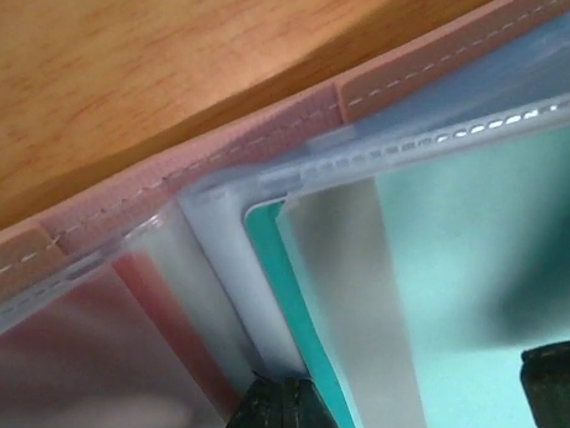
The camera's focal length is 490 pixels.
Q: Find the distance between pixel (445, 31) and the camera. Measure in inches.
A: 2.9in
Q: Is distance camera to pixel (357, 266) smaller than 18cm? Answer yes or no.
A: Yes
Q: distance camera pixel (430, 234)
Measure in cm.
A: 7.2cm
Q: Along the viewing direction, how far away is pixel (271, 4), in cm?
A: 6.3cm
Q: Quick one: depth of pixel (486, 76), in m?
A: 0.075m
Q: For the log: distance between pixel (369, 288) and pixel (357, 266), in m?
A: 0.005m
